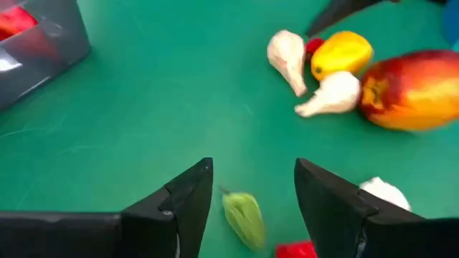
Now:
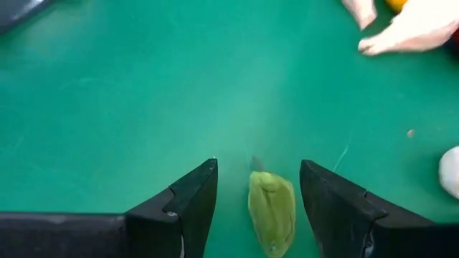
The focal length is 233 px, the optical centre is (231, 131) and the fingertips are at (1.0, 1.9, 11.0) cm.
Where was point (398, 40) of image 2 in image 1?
[321, 107]
